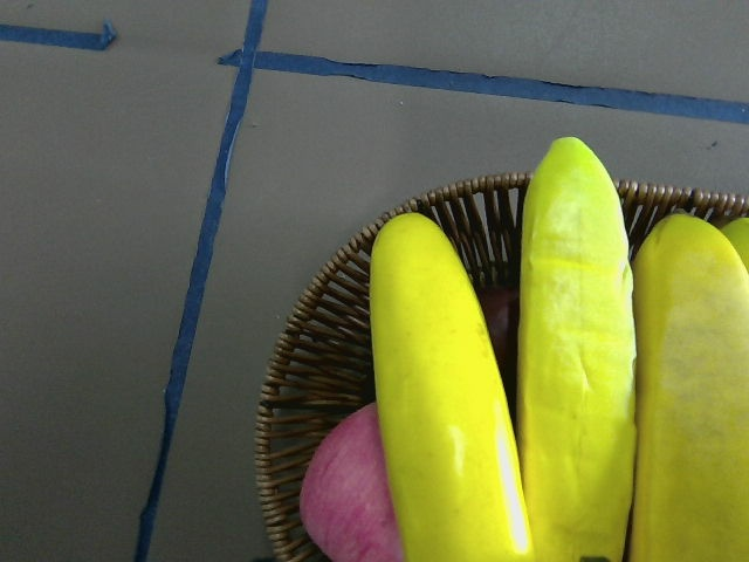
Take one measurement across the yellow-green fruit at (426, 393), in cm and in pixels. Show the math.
Physical size ≈ 4.0 cm
Edge pixels: (377, 402), (500, 382)
Apparent size = √((500 − 377)² + (402 − 382)²) = 125 px
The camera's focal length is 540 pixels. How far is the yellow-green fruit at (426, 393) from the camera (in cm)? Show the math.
Distance = focal length × physical size / apparent size = 540 × 4.0 / 125 = 17.3 cm
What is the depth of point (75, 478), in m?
0.302
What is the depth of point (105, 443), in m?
0.300
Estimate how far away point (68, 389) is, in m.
0.307
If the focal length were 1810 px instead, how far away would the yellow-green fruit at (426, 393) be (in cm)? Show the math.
Distance = focal length × physical size / apparent size = 1810 × 4.0 / 125 = 57.9 cm
